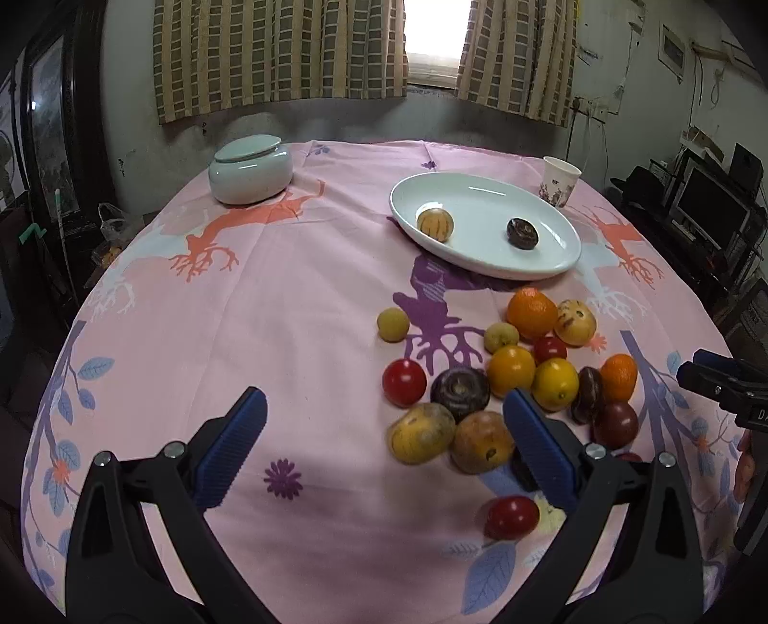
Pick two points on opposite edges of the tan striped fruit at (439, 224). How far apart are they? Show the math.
Actual size ≈ 4.4 cm
Edge pixels: (417, 213), (452, 231)
Size in pixels = √((452 − 417)² + (231 − 213)²) = 39 px
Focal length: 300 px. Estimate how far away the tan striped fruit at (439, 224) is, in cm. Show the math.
Depth = focal length × actual size ÷ size in pixels = 300 × 4.4 ÷ 39 = 33.8 cm
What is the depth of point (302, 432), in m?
0.178
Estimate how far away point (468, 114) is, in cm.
91.1
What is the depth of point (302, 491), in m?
0.150
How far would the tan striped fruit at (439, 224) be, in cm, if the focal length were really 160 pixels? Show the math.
Depth = focal length × actual size ÷ size in pixels = 160 × 4.4 ÷ 39 = 18.1 cm
